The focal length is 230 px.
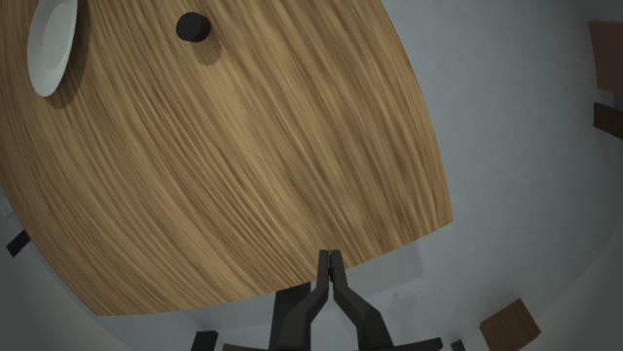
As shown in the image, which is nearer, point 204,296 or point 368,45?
point 368,45

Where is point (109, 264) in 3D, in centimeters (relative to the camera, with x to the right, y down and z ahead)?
(-40.7, 17.9, 31.3)

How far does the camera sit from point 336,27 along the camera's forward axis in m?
0.17

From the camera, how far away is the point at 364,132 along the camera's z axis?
0.691ft

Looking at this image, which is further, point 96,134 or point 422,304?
point 422,304

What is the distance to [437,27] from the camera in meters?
0.66

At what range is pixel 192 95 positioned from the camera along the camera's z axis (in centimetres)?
19.4

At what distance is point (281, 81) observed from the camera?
0.19 m

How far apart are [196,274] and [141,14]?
0.35 meters

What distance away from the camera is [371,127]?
0.684ft

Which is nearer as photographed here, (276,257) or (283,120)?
(283,120)

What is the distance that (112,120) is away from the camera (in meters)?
0.20

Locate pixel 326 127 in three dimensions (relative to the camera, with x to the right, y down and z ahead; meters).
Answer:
(0.014, -0.044, 0.209)

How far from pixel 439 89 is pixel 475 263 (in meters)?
1.18

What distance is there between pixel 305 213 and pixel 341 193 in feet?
0.15

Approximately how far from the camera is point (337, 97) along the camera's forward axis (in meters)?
0.20

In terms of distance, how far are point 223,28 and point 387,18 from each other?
0.15 meters
